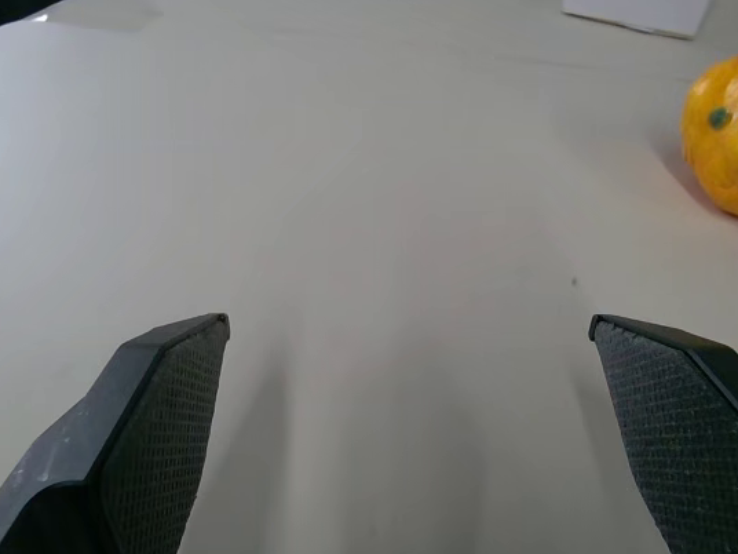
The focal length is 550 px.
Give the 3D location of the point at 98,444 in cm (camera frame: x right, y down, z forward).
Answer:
(-3.1, 1.9, 6.0)

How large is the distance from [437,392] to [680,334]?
62 millimetres

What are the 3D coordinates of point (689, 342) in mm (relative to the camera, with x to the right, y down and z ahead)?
(46, 9, 78)

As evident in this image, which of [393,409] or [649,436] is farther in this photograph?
[393,409]

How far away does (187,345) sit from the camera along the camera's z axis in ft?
0.28

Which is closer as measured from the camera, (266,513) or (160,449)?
(160,449)

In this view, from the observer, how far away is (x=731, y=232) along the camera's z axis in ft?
0.65

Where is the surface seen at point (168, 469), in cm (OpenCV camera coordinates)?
(-2.7, 2.6, 7.2)

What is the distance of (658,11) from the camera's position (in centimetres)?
33.9

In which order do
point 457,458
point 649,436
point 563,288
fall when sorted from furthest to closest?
point 563,288 → point 457,458 → point 649,436

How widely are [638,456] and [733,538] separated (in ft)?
0.08

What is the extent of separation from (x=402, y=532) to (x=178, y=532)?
0.05 m

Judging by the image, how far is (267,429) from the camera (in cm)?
12.3

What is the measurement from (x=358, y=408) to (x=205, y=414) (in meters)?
0.05

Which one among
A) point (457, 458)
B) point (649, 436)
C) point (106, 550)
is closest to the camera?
point (106, 550)

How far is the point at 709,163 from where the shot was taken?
19.3cm

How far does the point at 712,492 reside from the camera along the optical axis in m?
0.07

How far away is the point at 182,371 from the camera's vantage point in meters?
0.08

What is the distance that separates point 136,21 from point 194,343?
310 millimetres

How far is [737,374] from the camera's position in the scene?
0.07 meters

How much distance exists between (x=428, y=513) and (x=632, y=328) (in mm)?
55

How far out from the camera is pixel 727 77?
193 mm

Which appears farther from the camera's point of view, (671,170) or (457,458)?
(671,170)
